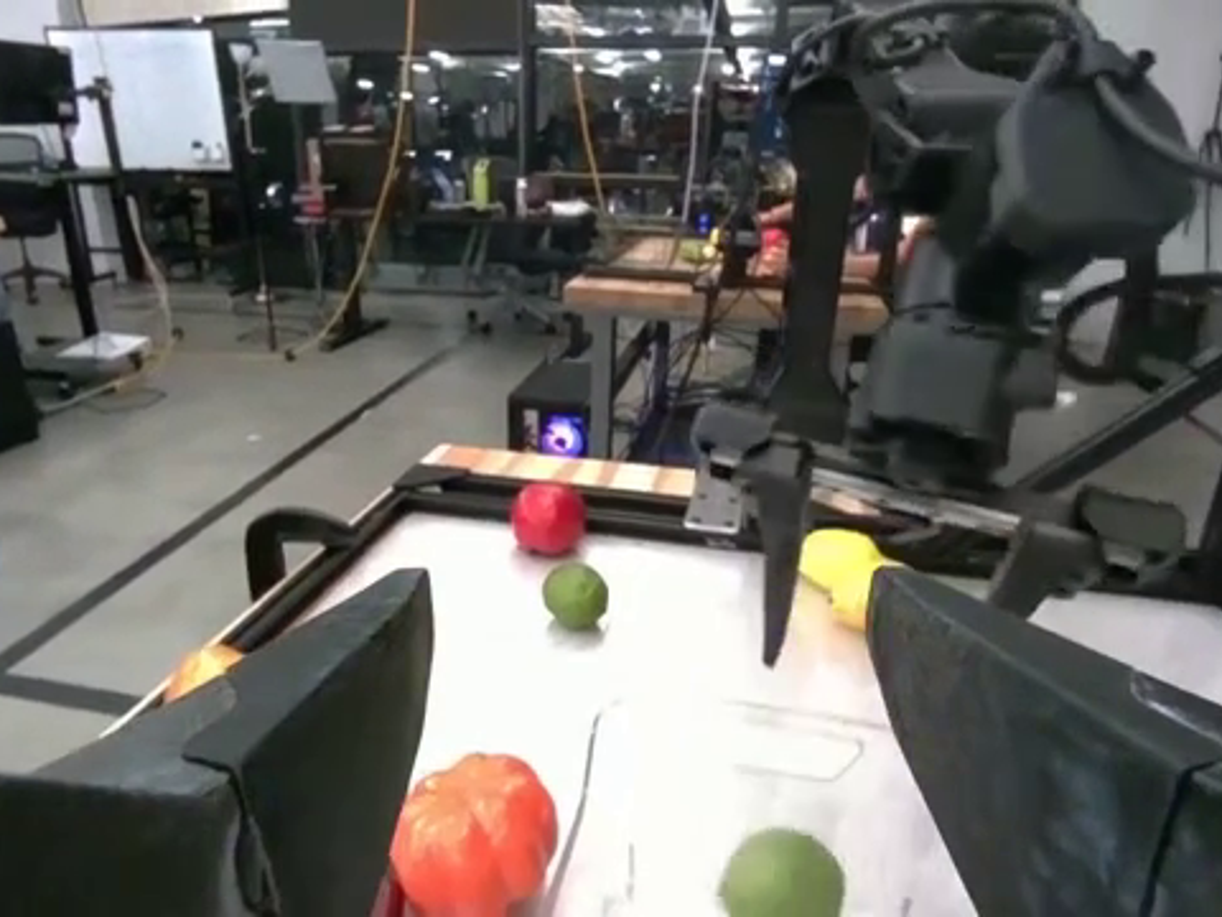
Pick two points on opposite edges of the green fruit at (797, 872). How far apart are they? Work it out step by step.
Physical span ≈ 5.3 cm
Opposite edges: (724, 872), (841, 872)
Apparent span = 841 - 724 = 117 px
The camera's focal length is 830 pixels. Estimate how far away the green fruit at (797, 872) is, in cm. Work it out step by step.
Depth = focal length · physical span / apparent span = 830 · 5.3 / 117 = 37.6 cm
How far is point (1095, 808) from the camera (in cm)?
6.6
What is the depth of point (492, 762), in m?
0.41
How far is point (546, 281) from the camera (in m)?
5.08
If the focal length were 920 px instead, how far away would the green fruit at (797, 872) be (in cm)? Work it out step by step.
Depth = focal length · physical span / apparent span = 920 · 5.3 / 117 = 41.7 cm
